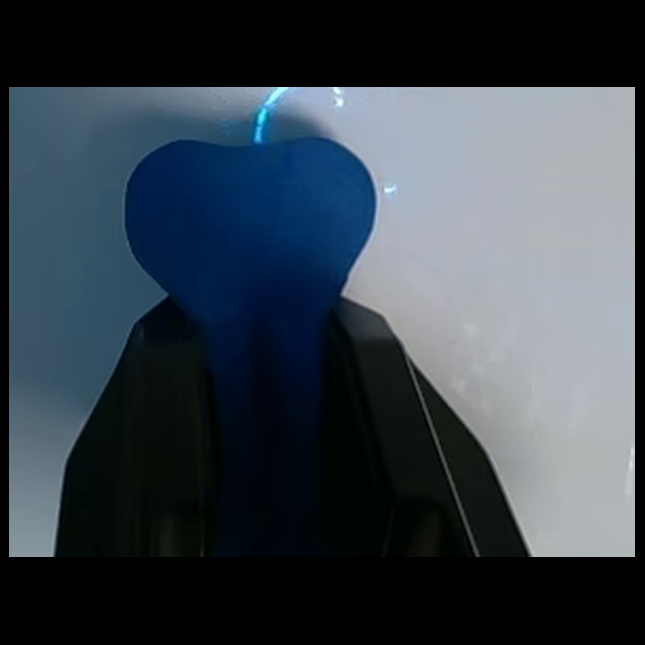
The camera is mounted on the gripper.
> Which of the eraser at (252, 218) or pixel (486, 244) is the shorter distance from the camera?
the eraser at (252, 218)
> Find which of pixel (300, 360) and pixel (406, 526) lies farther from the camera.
pixel (300, 360)
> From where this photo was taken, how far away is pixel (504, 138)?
14.3cm
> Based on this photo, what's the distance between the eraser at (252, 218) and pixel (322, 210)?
1.1cm
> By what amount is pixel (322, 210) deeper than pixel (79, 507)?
4.0cm
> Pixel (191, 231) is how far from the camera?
12.5cm
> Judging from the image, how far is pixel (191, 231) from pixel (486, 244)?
5.4cm
